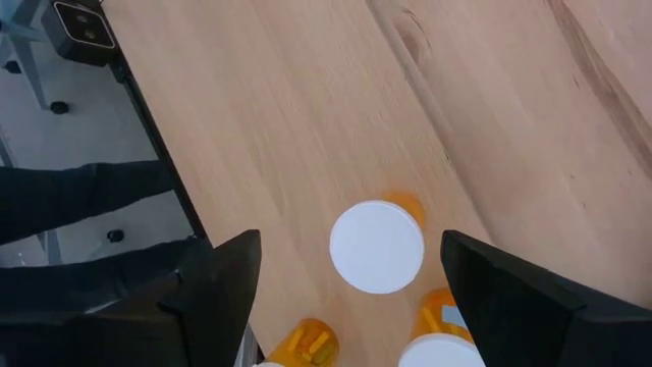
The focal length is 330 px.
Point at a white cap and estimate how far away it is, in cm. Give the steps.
Pixel: (377, 236)
Edges: (330, 247), (423, 247)
Apparent size = 423 - 330 = 93 px
Real size ~ 4.4 cm
Distance from the camera = focal length * real size / apparent size = 330 * 4.4 / 93 = 15.6 cm
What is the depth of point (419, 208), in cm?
20.8
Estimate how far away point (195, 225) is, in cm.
33.6
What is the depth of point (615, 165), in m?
0.21
